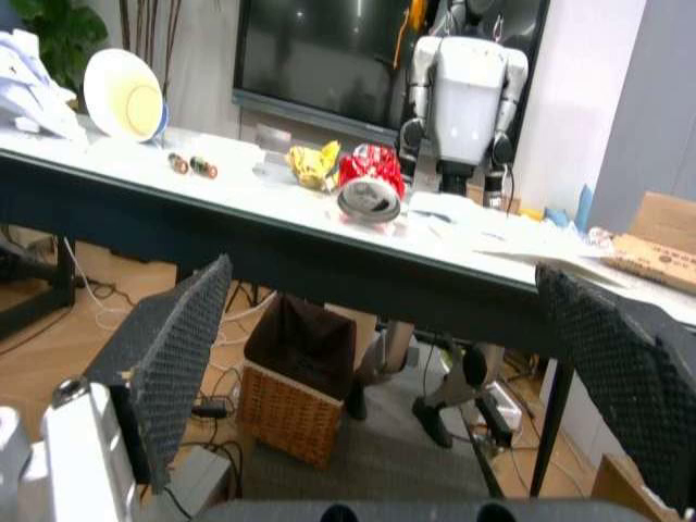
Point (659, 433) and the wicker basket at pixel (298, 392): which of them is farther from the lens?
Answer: wicker basket at pixel (298, 392)
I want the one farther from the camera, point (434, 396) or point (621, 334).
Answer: point (434, 396)
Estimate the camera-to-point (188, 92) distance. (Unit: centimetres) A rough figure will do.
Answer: 254
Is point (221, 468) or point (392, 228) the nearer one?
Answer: point (392, 228)
